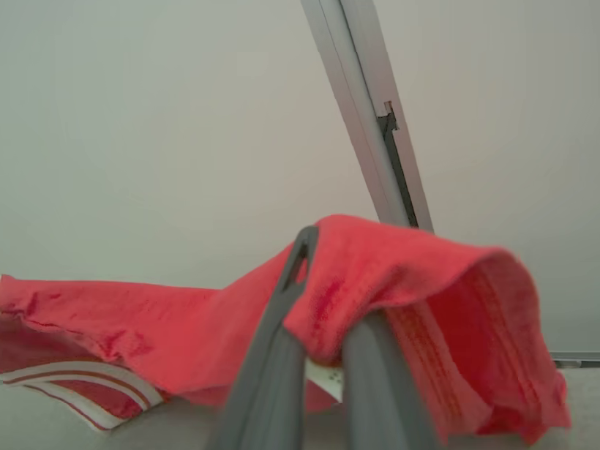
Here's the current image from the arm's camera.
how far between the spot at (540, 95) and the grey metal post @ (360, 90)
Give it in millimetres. about 180 millimetres
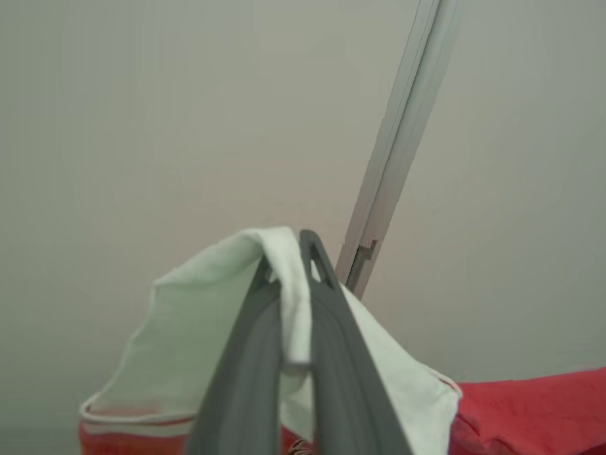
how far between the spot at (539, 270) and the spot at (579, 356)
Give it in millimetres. about 322 millimetres
